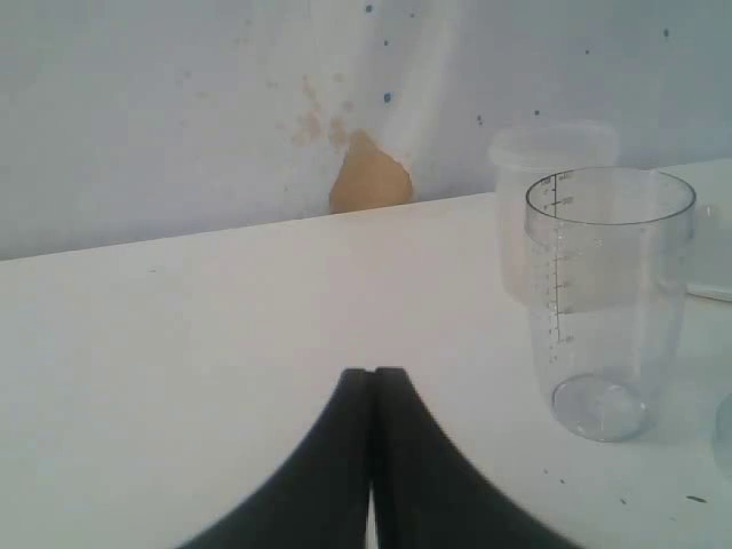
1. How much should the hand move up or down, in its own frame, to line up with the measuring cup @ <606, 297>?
down: 5.3 centimetres
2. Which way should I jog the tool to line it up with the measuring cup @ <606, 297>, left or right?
right
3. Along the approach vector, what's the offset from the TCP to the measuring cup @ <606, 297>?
16.0 centimetres
